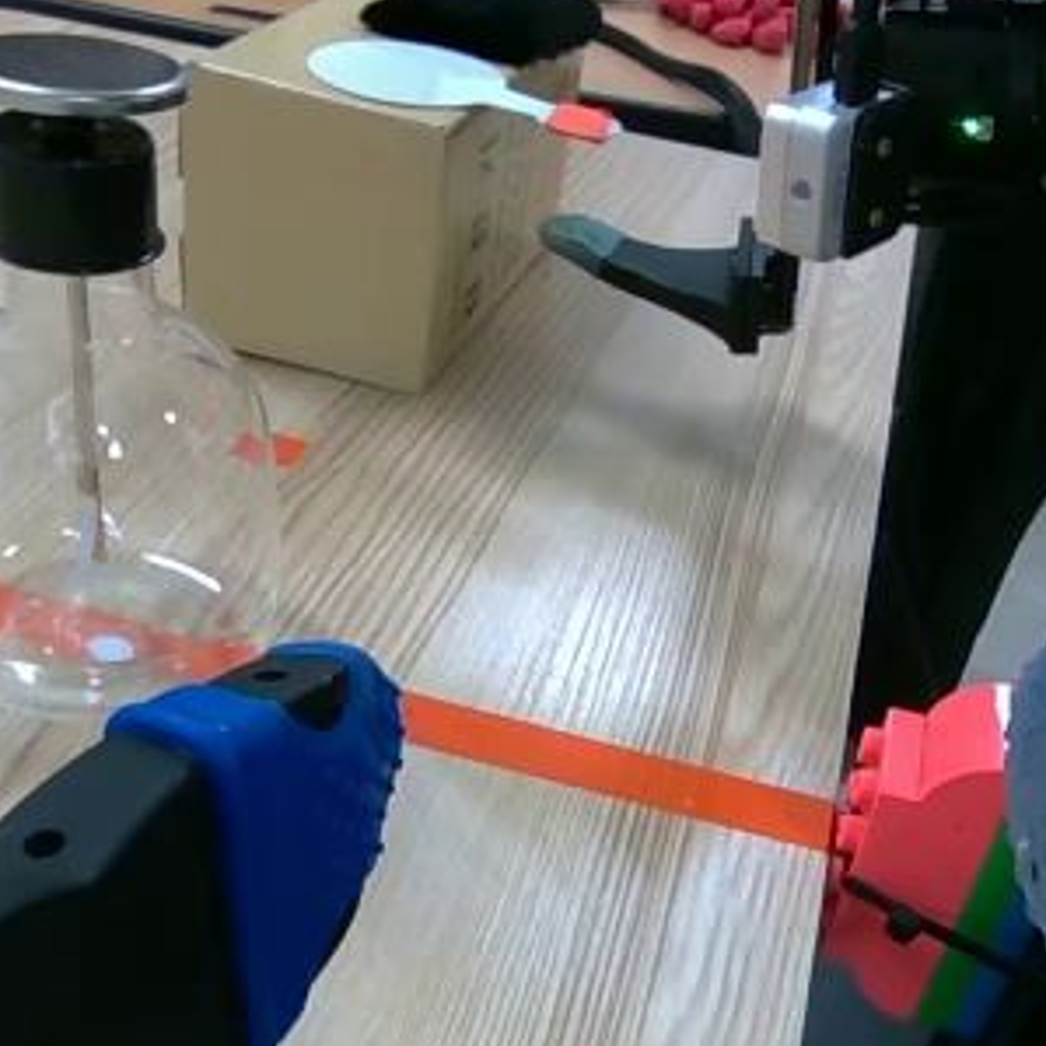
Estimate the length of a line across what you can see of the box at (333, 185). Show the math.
Physical span ≈ 13.7 cm
Opposite edges: (209, 61), (476, 328)
Span in the image = √((476 - 209)² + (328 - 61)²) = 378 px
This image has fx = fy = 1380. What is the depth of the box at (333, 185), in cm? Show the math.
Depth = focal length · physical span / span in the image = 1380 · 13.7 / 378 = 50.0 cm
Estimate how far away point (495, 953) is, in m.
0.313
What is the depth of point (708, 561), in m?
0.452
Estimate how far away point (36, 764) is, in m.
0.340
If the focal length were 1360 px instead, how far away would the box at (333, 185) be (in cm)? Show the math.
Depth = focal length · physical span / span in the image = 1360 · 13.7 / 378 = 49.3 cm
